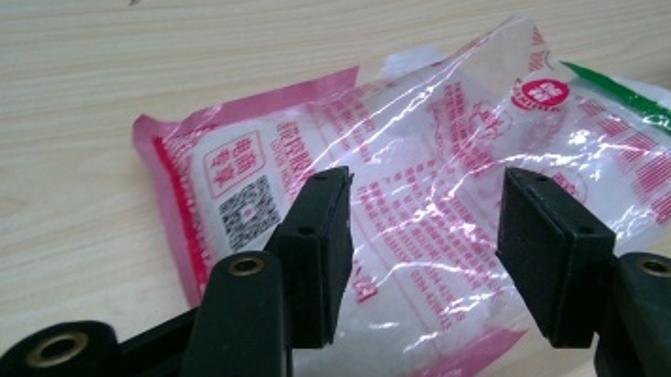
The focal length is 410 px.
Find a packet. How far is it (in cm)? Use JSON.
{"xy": [498, 108], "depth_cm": 18.0}
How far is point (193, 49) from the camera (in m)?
0.228
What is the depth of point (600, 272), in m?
0.077
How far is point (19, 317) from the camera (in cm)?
13.8
